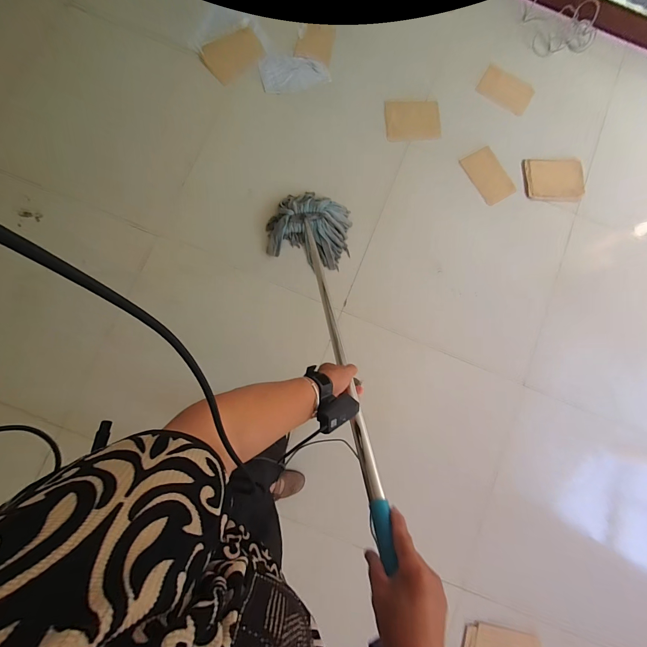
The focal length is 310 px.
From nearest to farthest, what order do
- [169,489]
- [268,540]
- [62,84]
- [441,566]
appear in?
1. [169,489]
2. [268,540]
3. [441,566]
4. [62,84]

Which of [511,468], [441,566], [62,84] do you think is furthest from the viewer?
[62,84]

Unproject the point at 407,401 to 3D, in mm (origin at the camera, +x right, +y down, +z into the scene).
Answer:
(332, 310, 1241)

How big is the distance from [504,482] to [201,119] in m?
1.972

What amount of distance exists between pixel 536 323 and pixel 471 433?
1.746ft

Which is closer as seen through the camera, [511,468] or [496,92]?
[511,468]

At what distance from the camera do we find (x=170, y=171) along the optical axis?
1.365m

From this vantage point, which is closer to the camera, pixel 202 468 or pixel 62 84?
pixel 202 468

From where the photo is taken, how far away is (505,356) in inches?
50.58

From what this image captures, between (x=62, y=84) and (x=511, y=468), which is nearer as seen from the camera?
(x=511, y=468)

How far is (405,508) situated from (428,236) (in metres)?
1.068

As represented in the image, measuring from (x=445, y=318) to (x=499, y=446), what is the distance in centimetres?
54.0

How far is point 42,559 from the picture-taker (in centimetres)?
11.3

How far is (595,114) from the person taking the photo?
1345mm

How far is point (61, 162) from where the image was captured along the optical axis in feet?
4.510

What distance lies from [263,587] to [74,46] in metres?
2.381

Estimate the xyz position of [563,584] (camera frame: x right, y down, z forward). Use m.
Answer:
(1.035, 1.125, 1.352)

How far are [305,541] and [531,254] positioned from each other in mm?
1433

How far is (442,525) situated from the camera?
3.812 ft

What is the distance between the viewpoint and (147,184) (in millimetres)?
1366

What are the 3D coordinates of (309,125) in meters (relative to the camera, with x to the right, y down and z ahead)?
(-0.065, -0.920, 1.459)

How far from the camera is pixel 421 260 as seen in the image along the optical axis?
1.369 metres

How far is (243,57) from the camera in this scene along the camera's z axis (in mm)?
1456
